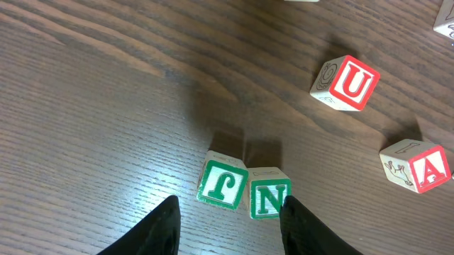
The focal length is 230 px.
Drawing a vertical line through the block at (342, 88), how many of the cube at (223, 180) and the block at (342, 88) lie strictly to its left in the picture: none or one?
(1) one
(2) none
1

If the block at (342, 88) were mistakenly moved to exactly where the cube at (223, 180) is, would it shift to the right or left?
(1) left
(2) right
1

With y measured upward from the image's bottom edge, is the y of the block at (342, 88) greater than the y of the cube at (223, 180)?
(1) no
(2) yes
2

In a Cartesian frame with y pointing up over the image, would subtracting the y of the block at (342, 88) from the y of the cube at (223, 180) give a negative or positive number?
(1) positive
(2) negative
2

